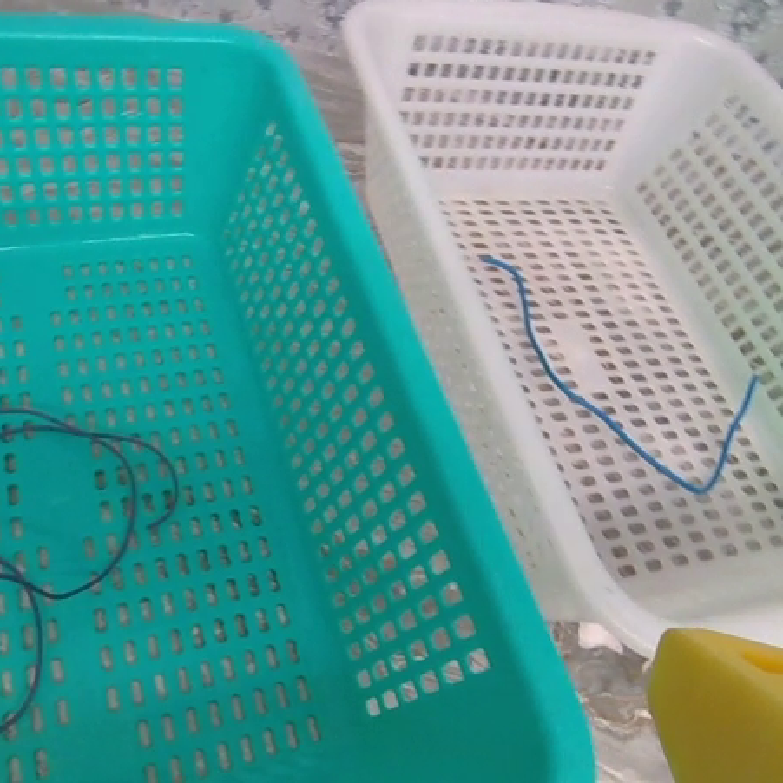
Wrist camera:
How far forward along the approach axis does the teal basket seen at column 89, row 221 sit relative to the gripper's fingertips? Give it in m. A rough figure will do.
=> About 0.29 m, forward only.
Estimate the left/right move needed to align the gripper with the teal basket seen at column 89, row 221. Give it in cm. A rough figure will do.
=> Something like 12 cm to the left.
